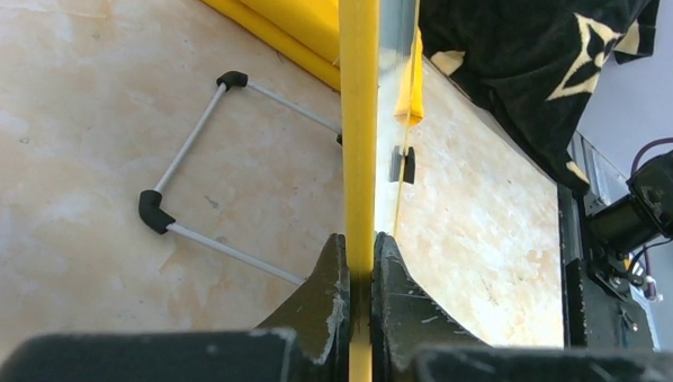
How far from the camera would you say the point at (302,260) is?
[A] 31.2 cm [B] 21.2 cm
[A] 31.2 cm

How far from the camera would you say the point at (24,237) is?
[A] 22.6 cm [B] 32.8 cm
[A] 22.6 cm

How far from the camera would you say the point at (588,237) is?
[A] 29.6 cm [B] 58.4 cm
[B] 58.4 cm

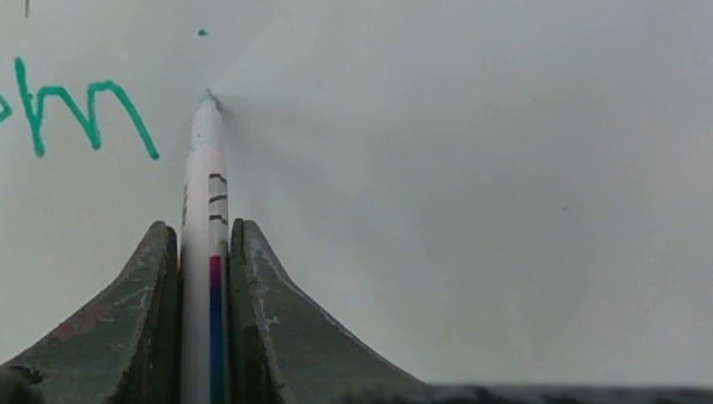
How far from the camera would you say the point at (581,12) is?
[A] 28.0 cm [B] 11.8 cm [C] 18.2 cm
[C] 18.2 cm

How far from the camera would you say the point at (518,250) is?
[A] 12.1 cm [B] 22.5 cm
[B] 22.5 cm

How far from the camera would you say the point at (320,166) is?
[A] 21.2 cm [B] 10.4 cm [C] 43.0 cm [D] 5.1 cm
[A] 21.2 cm

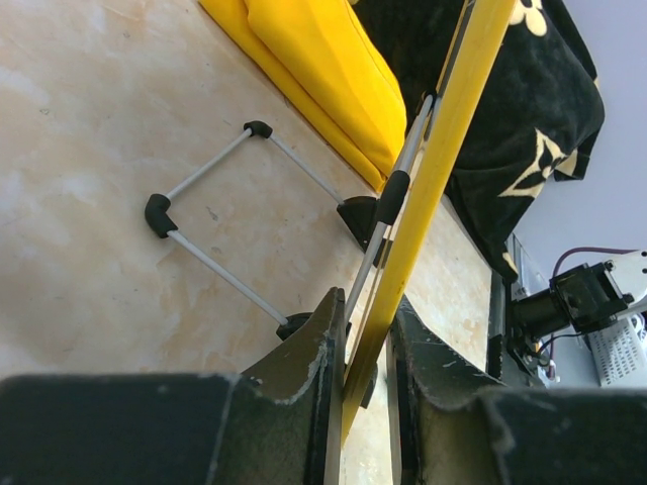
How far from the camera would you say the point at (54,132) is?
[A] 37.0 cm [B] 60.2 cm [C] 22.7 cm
[C] 22.7 cm

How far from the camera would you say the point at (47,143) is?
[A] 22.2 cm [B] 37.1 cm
[A] 22.2 cm

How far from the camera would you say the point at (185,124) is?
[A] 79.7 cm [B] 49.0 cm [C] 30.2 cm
[C] 30.2 cm

